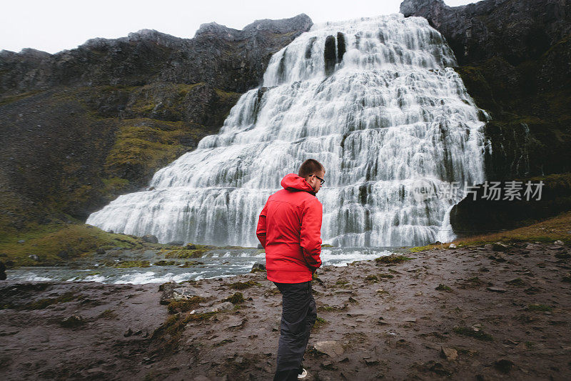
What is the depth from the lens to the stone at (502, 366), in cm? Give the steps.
Opposite edges: (493, 365), (514, 365)
Real span parallel to the image plane ≈ 20.1 cm
Span in pixels = 514 − 493 = 21 px
Focal length ≈ 280 px
Depth = focal length × real span / span in pixels = 280 × 20.1 / 21 = 268.0 cm
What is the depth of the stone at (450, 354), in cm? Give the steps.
Opposite edges: (441, 353), (458, 353)
Real span parallel to the image plane ≈ 19.3 cm
Span in pixels = 458 − 441 = 17 px
Depth = focal length × real span / span in pixels = 280 × 19.3 / 17 = 317.9 cm
